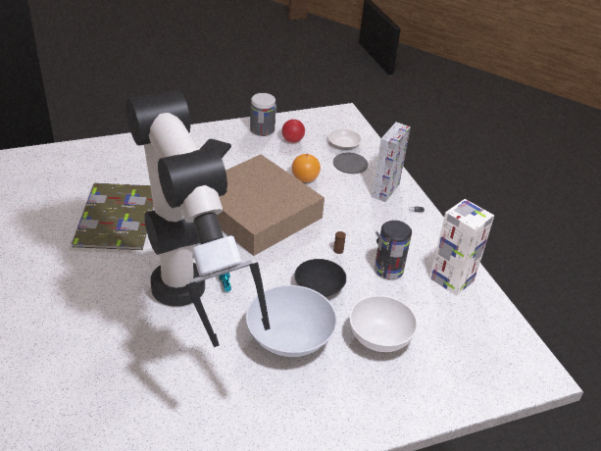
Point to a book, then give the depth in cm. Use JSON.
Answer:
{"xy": [115, 217], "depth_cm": 165.6}

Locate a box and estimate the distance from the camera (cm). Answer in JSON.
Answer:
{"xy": [390, 161], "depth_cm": 170.3}

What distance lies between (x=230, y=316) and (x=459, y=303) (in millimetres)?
488

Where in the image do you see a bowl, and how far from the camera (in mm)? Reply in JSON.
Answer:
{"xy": [321, 276], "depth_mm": 1552}

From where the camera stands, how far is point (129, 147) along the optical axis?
1896 millimetres

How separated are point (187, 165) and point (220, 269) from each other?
179 mm

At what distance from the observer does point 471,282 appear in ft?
5.139

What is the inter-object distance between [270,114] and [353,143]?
0.245 metres

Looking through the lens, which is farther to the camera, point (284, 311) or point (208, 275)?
point (284, 311)

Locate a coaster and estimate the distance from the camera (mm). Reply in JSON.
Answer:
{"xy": [350, 163], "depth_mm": 1897}

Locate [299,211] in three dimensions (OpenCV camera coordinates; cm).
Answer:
(-0.2, -3.3, 163.2)

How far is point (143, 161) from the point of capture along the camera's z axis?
1.852 meters

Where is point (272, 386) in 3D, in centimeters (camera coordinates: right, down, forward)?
(-5.3, 30.1, 132.3)

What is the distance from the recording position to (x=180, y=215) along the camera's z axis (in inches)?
53.40

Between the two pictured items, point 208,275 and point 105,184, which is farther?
point 105,184

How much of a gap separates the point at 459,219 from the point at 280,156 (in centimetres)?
62.4

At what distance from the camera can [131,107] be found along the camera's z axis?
125.2cm

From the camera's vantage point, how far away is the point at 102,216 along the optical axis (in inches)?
65.19

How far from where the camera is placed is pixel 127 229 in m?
1.624

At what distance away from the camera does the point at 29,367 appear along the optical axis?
1.323 metres

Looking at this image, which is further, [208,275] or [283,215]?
[283,215]
